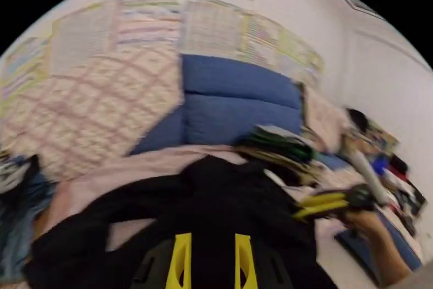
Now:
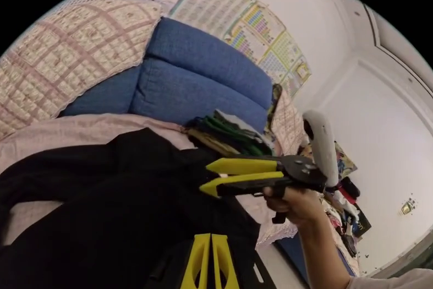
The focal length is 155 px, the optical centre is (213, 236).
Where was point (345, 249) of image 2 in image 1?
[405, 230]
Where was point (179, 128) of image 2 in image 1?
[228, 148]
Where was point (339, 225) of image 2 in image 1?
[397, 208]
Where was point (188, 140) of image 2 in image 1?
[240, 156]
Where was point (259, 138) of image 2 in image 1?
[301, 141]
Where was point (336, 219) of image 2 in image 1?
[392, 202]
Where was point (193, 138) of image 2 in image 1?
[243, 154]
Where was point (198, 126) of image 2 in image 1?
[246, 143]
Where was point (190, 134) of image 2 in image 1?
[240, 151]
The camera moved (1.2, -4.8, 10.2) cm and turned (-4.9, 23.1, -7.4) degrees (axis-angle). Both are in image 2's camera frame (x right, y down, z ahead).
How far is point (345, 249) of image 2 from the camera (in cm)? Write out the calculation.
Same point in image 1: (405, 230)
Lens distortion: too large to triangulate
Estimated depth ≈ 120.5 cm
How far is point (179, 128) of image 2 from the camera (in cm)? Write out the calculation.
Same point in image 1: (228, 148)
Lens distortion: too large to triangulate
Estimated depth ≈ 66.6 cm
